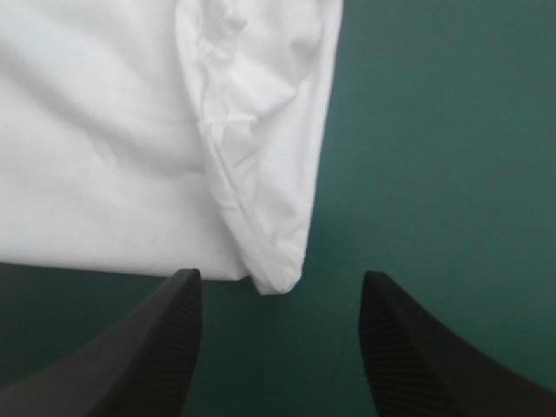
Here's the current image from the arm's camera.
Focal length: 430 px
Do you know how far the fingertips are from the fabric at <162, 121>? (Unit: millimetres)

132

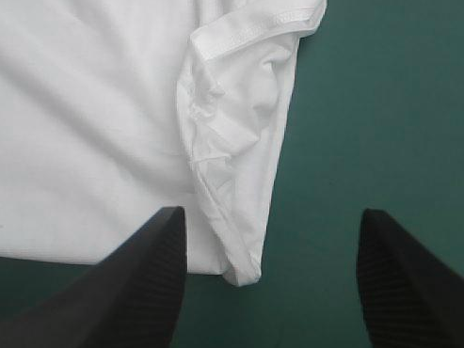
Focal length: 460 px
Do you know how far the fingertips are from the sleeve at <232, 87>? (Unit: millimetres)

219

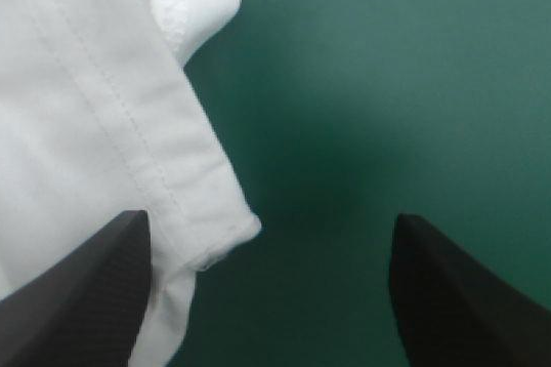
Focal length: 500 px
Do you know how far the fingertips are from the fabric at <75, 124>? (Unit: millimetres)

55

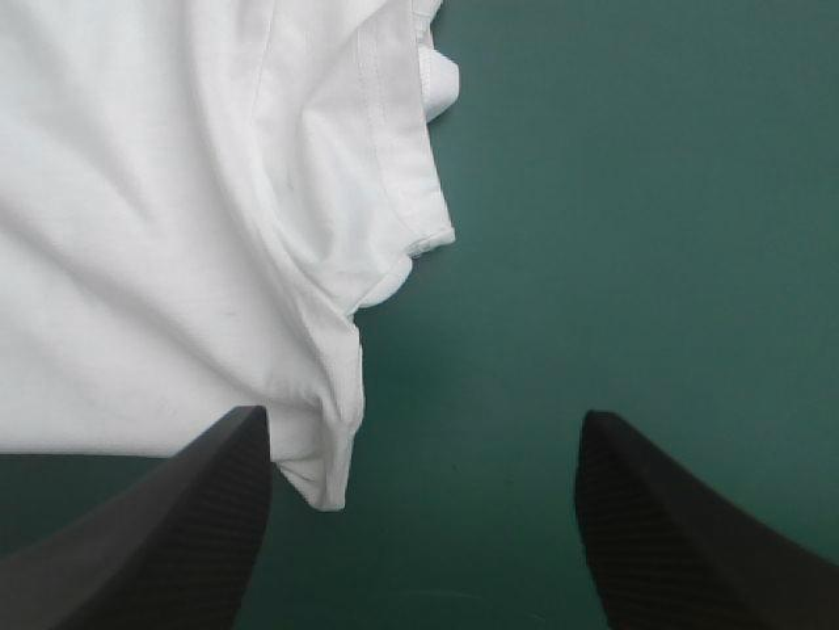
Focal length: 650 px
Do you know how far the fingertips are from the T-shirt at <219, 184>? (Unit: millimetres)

173

